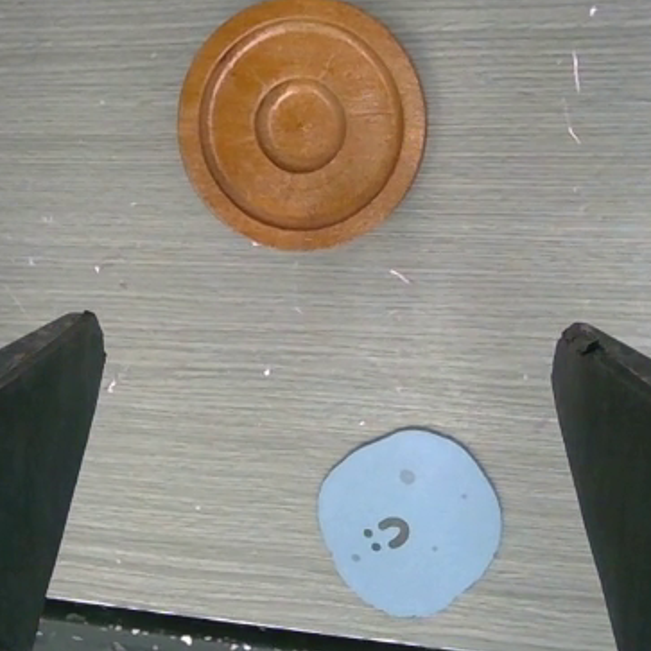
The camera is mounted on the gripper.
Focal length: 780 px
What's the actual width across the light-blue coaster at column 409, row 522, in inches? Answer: Maybe 3.4 in.
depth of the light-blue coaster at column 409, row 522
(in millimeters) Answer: The light-blue coaster at column 409, row 522 sits about 355 mm away.
